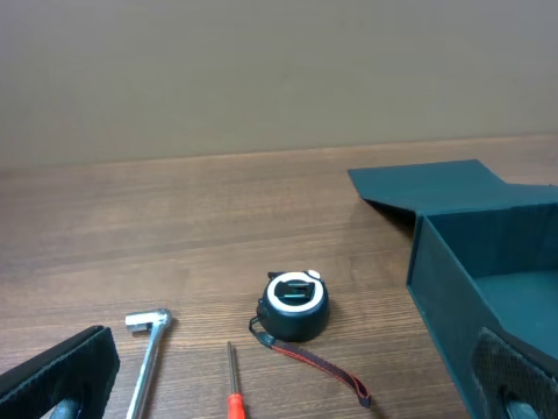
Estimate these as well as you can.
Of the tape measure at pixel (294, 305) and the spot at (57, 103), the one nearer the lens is the tape measure at pixel (294, 305).
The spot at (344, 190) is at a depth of 50.2 cm.
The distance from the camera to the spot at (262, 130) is 60.5 cm.
